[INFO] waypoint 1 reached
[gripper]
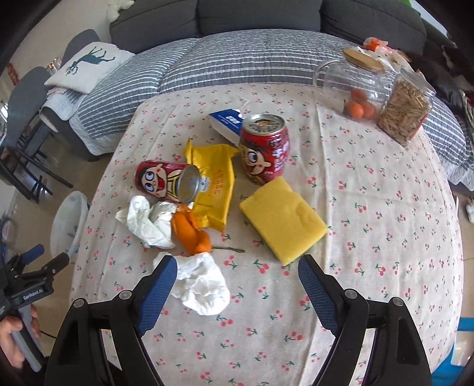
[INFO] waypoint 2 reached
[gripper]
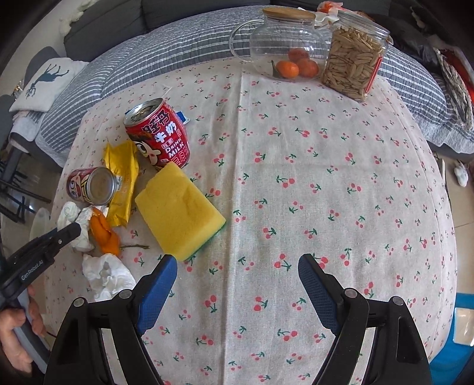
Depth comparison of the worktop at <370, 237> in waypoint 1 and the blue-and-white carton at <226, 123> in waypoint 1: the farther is the blue-and-white carton.
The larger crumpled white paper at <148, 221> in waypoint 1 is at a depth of 19 cm.
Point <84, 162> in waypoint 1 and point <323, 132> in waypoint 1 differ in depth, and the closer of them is point <323, 132> in waypoint 1.
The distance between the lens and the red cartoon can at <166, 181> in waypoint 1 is 21 cm.
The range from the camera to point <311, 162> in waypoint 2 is 19 cm.
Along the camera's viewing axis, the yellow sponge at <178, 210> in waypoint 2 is 16 cm out.
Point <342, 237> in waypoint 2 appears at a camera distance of 16 cm.
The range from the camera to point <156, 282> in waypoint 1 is 8 cm.
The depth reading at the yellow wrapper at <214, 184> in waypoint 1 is 24 cm.
